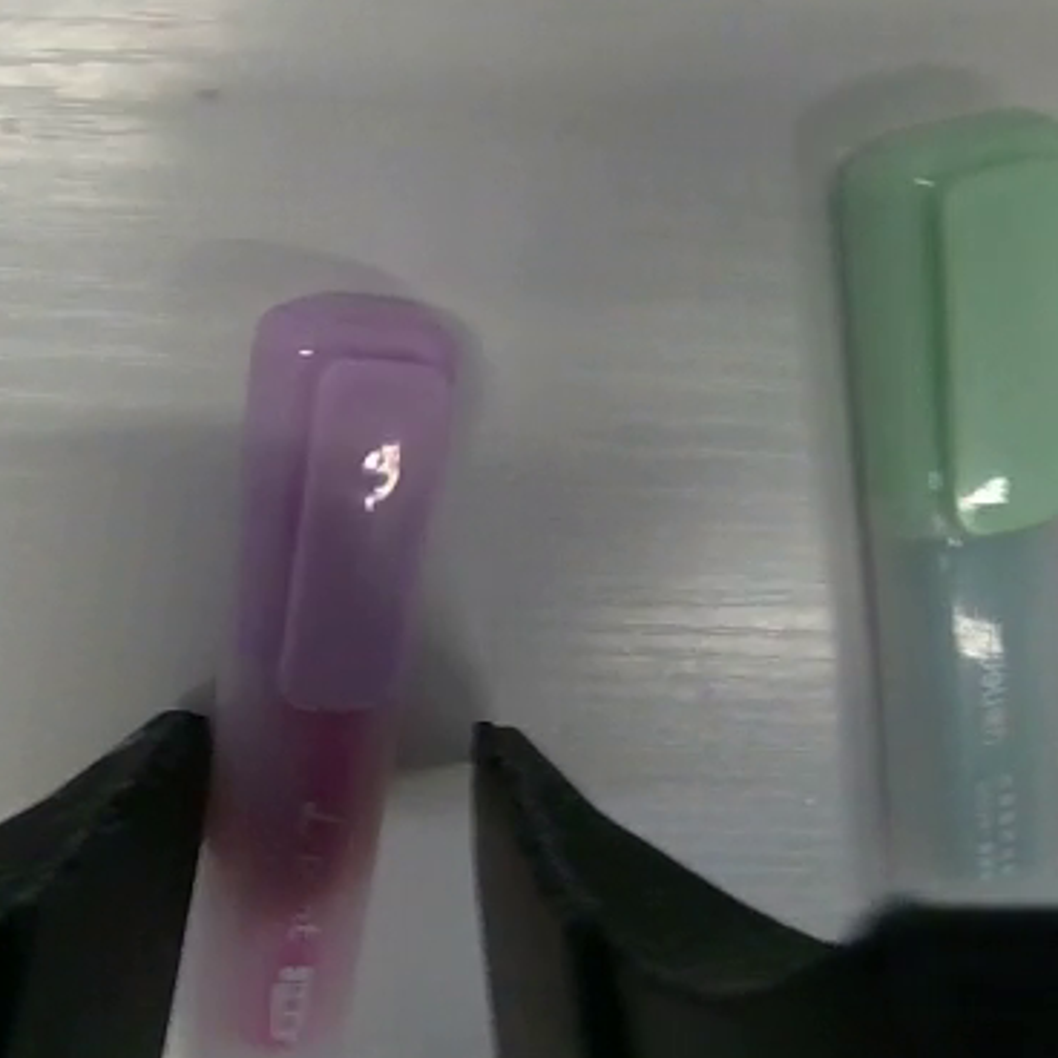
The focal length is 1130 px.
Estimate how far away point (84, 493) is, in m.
0.136
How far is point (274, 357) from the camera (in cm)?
13.0
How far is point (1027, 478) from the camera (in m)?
0.129
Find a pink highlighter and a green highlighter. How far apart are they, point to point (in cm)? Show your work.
Pink highlighter: pixel (349, 369), depth ≈ 12.6 cm
Green highlighter: pixel (955, 211), depth ≈ 12.1 cm
Gap in the image plane ≈ 6.8 cm
Depth gap = 12.6 − 12.1 = 0.5 cm
Total distance = √(gap in the image plane² + depth gap²) = √(6.8² + 0.5²) = 6.8 cm
